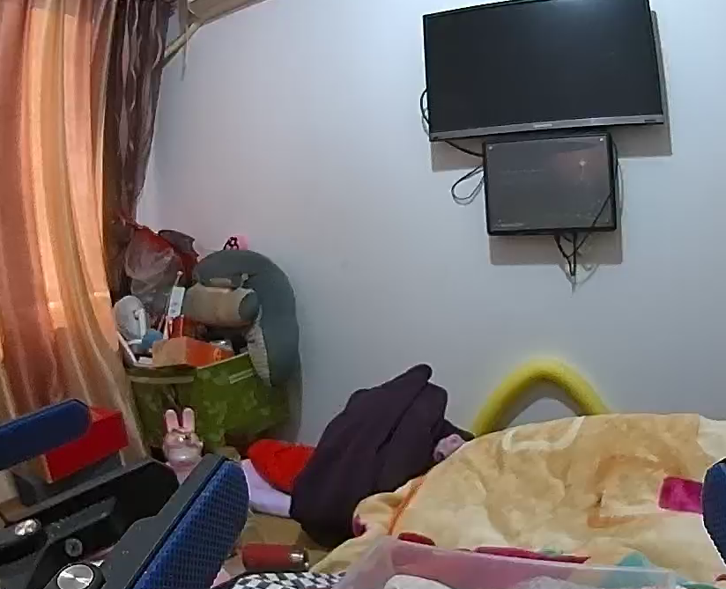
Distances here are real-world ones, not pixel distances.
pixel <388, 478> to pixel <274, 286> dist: 1.11 m
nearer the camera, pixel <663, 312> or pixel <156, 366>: pixel <663, 312>
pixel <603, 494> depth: 0.77 m
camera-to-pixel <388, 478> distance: 0.98 m
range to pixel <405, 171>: 1.79 m
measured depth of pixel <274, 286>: 1.96 m
